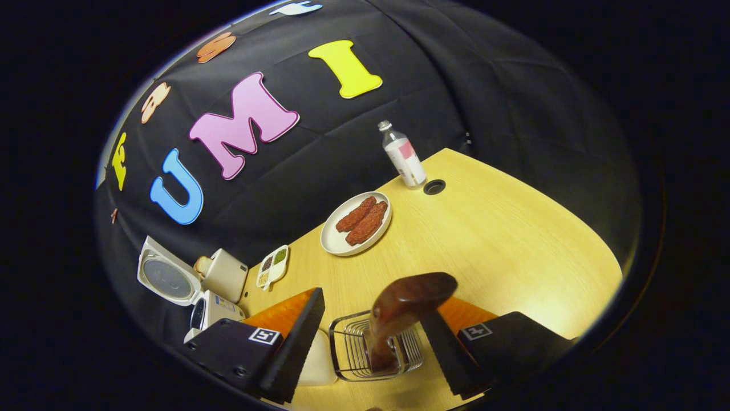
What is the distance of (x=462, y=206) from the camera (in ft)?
1.026

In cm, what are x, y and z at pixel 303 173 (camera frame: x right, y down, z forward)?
(-21.4, -13.9, 58.8)

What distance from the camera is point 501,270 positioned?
0.186 meters

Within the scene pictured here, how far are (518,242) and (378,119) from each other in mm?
570

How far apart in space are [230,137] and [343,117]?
0.404 m

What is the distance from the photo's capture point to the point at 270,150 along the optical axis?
0.520 metres

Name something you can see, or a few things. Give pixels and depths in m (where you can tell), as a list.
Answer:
- bottle (405, 162): 0.385 m
- plate (336, 242): 0.434 m
- wire chopstick holder (376, 348)

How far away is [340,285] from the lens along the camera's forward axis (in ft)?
1.086

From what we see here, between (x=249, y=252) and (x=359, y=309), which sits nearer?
(x=359, y=309)

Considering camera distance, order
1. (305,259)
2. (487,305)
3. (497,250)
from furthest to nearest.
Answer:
(305,259), (497,250), (487,305)

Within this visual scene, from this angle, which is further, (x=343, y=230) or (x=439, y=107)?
(x=439, y=107)

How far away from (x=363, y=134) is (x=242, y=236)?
2.157 ft

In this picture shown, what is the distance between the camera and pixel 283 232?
0.674 meters

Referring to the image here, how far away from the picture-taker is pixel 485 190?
0.304 metres

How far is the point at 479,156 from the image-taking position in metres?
0.683

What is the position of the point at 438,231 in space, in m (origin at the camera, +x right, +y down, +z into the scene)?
(0.127, 0.044, 0.307)

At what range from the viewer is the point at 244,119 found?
43.9cm

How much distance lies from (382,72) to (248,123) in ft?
1.627
